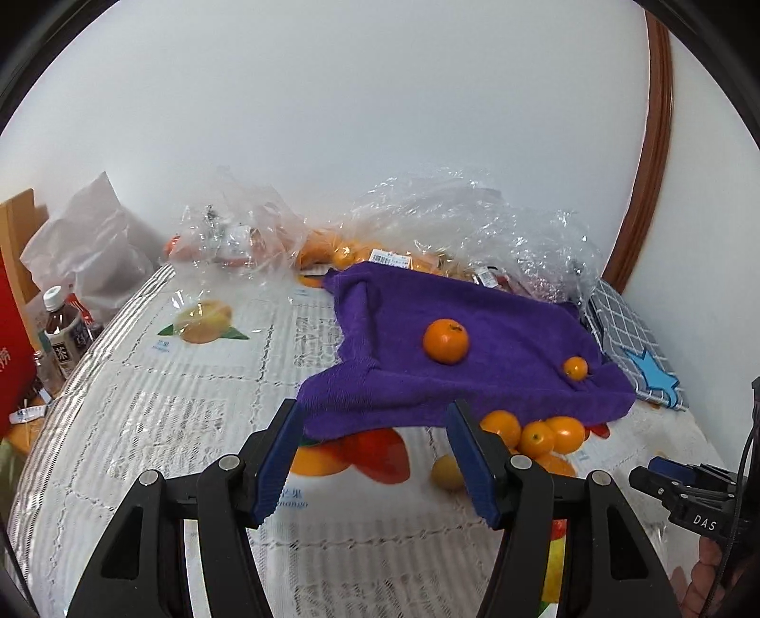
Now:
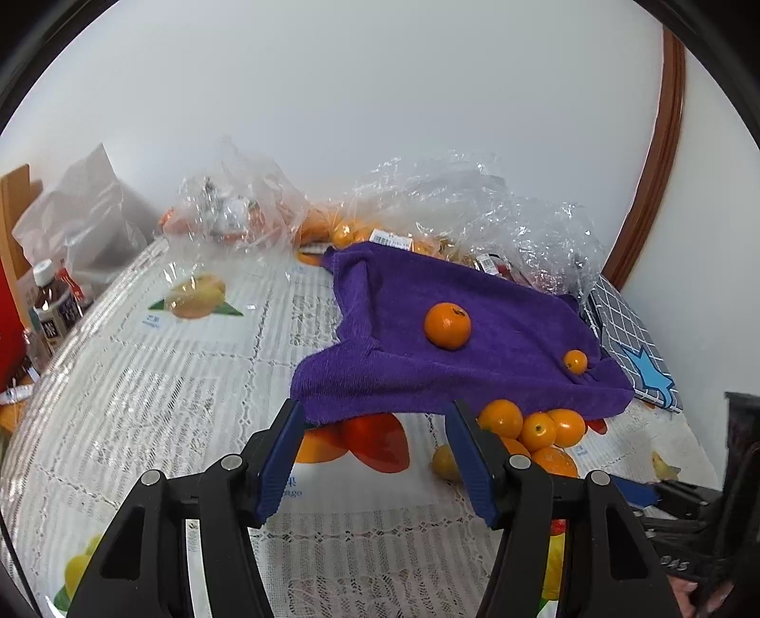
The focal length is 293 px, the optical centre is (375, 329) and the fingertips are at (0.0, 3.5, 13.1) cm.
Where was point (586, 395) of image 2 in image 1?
[587, 401]
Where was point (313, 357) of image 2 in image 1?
[315, 377]
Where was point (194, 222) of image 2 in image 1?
[198, 250]
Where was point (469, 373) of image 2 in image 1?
[467, 386]
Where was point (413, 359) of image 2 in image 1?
[412, 376]
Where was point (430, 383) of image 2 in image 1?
[429, 398]
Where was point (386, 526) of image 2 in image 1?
[388, 534]
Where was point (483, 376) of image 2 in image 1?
[481, 388]
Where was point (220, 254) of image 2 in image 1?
[225, 280]
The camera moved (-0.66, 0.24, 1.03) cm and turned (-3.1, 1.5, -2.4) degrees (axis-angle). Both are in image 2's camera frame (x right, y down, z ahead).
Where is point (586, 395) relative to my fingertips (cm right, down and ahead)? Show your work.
In image 1: (587, 401)
Lens distortion: too large to triangulate
Depth ~ 21.3 cm
Right of the camera ~ 19.5 cm
Down from the camera ~ 6.1 cm
Offset = (right, down, depth) - fingertips = (19.5, 6.1, 21.3) - (0.0, 3.5, 13.1) = (19.5, 2.6, 8.2) cm
Between the fingers? no
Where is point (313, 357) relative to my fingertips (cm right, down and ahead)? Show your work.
In image 1: (315, 377)
Lens distortion: small
With the camera's turn undone = (315, 377) rotated by (3.1, -1.5, 2.4) degrees = (306, 358)
Parallax in x = 306 - 313 = -7 px, too small to triangulate
Depth ~ 17.5 cm
Right of the camera = (x - centre x) * depth / focal length = (313 - 375) * 17.5 / 293 = -3.7 cm
Down from the camera = (y - centre y) * depth / focal length = (357 - 329) * 17.5 / 293 = 1.7 cm
Offset = (right, down, depth) - fingertips = (-3.7, 1.7, 17.5) - (0.0, 3.5, 13.1) = (-3.7, -1.8, 4.4) cm
Between the fingers? no
